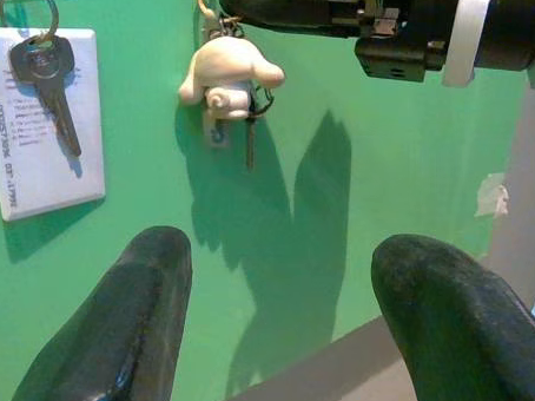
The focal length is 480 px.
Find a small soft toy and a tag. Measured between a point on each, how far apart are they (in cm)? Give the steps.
Small soft toy: pixel (225, 66), depth ~ 22.1 cm
Tag: pixel (41, 178), depth ~ 22.7 cm
Difference across the image ~ 10.1 cm
Depth difference = 22.7 - 22.1 = 0.6 cm
Total distance = sqrt(difference across the image**2 + depth difference**2) = sqrt(10.1**2 + 0.6**2) = 10.1 cm
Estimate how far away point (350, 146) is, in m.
0.350
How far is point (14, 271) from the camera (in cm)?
24.7
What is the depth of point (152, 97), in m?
0.246
